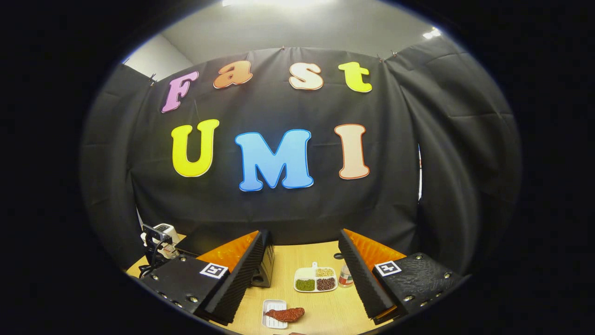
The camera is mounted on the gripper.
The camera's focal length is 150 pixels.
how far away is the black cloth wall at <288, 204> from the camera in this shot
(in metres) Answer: 0.638 metres
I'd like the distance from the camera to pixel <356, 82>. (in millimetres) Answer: 637 millimetres
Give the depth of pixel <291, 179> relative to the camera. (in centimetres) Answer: 63.4 centimetres
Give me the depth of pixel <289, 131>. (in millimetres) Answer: 623 millimetres
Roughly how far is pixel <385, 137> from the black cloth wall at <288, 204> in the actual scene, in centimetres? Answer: 60.0 centimetres
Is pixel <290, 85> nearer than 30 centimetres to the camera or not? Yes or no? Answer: no
